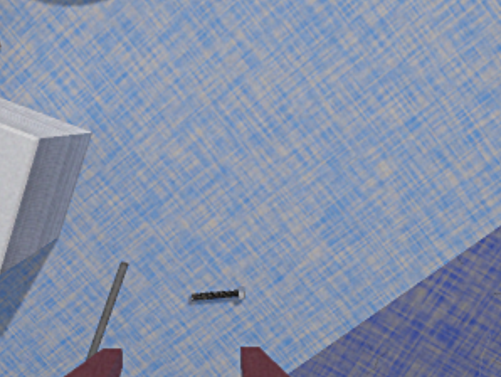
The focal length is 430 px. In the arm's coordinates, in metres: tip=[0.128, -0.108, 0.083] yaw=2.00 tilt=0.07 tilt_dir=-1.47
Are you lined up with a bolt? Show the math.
Bolt: at (219, 295)
Where the gripper would land: (202, 281)
Error right in the image ≈ 0.007 m
Error up in the image ≈ -0.003 m
Image right, in the arm's axes = (cos(yaw), sin(yaw)) = (cos(2.00), sin(2.00)) = (-0.416, 0.909)
Image up, in the arm's axes = (-sin(yaw), cos(yaw)) = (-0.909, -0.416)
Move = error right × image right + error up × image up = 0.007 × (-0.416, 0.909) + (-0.003) × (-0.909, -0.416) = (0.000, 0.008) m
Target = tip + move = (0.128, -0.108) + (0.000, 0.008) = (0.128, -0.100) m
Distance to move = √(0.000² + 0.008²) = 0.008 m
Lined up (within 0.02 m)? 0.008 < 0.02, so yes
